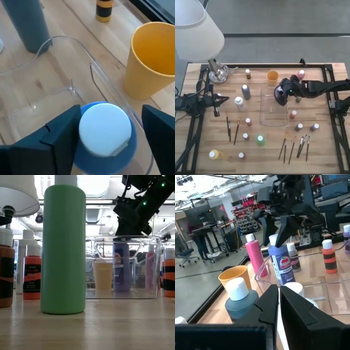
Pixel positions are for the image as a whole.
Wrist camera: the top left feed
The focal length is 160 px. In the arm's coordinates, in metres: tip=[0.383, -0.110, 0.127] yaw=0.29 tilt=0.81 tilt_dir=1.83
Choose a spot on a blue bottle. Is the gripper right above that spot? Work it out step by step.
Blue bottle: pixel (105, 128)
Spot straight below the gripper: (115, 112)
Offset right in the image ≈ -0.008 m
Offset up in the image ≈ -0.014 m
Image right, in the arm's axes = (cos(yaw), sin(yaw)) = (cos(0.29), sin(0.29)) = (0.958, 0.286)
Image up, in the arm's axes = (-sin(yaw), cos(yaw)) = (-0.286, 0.958)
Move = offset right × image right + offset up × image up = -0.008 × (0.958, 0.286) + (-0.014) × (-0.286, 0.958) = (-0.004, -0.016) m
Goal = tip + move = (0.383, -0.110) + (-0.004, -0.016) = (0.379, -0.126) m
Length of the move = √((-0.004)² + (-0.016)²) = 0.016 m
Lined up (within 0.02 m)? 0.016 < 0.02, so yes
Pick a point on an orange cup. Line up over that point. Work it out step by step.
Orange cup: pixel (162, 59)
Spot straight below the gripper: (115, 112)
Offset right in the image ≈ 0.084 m
Offset up in the image ≈ 0.107 m
Image right, in the arm's axes = (cos(yaw), sin(yaw)) = (cos(0.29), sin(0.29)) = (0.958, 0.286)
Image up, in the arm's axes = (-sin(yaw), cos(yaw)) = (-0.286, 0.958)
Move = offset right × image right + offset up × image up = 0.084 × (0.958, 0.286) + 0.107 × (-0.286, 0.958) = (0.050, 0.127) m
Goal = tip + move = (0.383, -0.110) + (0.050, 0.127) = (0.433, 0.017) m
Length of the move = √(0.050² + 0.127²) = 0.136 m
Already lined up (within 0.02 m)? 0.136 ≥ 0.02, so no
